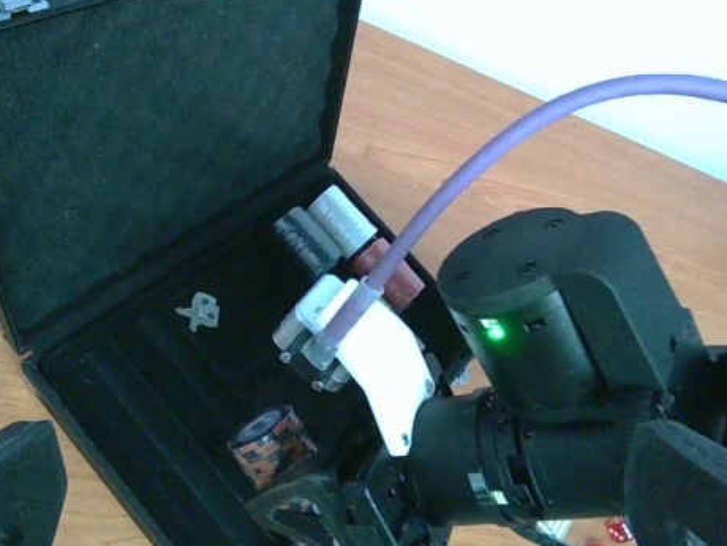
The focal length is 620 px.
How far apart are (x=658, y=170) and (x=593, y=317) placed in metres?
0.744

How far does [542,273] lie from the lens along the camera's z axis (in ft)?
0.665

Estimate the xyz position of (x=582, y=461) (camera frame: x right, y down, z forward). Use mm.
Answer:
(81, 69, 235)

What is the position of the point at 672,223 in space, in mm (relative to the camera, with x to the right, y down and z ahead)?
(398, -64, 805)

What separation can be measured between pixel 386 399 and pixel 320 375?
31 millimetres

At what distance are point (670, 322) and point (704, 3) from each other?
0.602 meters

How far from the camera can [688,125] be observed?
0.817 meters

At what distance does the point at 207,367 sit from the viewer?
43.1 centimetres

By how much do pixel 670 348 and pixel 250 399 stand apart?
29.2 centimetres

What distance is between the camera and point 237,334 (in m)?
0.460

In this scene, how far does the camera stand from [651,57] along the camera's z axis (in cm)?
72.5

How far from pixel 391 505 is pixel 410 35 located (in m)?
0.603

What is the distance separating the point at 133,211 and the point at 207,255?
0.261ft

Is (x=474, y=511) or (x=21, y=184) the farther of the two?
(x=21, y=184)

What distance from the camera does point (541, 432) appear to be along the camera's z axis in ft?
0.805

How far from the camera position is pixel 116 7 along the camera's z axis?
282 mm

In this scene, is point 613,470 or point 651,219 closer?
point 613,470

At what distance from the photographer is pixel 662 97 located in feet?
2.556

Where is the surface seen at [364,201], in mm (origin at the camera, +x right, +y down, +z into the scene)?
(0, -68, 589)

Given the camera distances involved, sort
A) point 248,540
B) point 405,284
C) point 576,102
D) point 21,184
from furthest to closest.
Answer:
point 405,284
point 248,540
point 21,184
point 576,102

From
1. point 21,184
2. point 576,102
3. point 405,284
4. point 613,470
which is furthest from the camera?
point 405,284

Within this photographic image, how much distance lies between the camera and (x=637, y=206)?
790 millimetres

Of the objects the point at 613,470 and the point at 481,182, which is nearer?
the point at 613,470
